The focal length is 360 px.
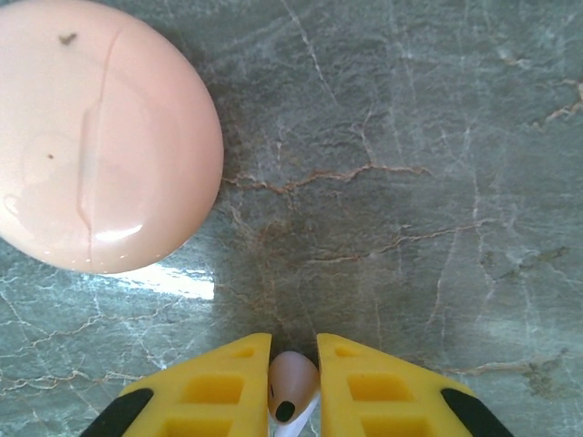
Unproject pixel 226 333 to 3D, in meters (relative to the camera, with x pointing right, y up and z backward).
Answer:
(-0.018, -0.031, -0.093)

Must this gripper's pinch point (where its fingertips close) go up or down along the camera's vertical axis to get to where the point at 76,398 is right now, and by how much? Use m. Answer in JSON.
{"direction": "down", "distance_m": 0.019}

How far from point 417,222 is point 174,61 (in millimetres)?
59

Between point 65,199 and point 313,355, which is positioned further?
point 313,355

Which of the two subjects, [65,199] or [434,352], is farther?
[434,352]

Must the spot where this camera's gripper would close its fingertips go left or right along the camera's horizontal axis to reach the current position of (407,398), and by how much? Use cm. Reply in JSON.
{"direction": "right", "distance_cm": 2.0}

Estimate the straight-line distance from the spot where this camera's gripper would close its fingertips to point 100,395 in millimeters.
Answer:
61

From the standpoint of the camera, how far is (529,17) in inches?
2.61

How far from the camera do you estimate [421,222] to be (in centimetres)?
8.1

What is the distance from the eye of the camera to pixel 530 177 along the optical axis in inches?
2.99

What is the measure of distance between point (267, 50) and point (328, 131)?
2.0 centimetres

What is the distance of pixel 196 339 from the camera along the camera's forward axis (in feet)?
0.31

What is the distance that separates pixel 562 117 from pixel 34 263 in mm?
126

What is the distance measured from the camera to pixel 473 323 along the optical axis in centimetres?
8.9

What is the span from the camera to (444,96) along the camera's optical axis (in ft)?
0.23

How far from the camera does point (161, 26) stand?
7.0 centimetres

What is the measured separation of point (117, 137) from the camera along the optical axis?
0.186ft

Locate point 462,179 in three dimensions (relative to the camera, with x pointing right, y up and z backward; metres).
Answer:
(0.036, 0.008, -0.077)

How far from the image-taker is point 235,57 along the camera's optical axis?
0.234ft

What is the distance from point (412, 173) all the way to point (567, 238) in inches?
1.55

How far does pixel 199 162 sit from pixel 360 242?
4.2 centimetres

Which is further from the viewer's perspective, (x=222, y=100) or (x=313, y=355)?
(x=313, y=355)

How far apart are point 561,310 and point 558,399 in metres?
0.03

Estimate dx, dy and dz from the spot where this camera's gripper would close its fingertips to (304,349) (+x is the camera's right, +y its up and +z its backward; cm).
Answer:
(0.2, 0.0, 0.0)

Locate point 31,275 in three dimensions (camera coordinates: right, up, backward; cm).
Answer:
(-6.8, -1.5, -9.1)
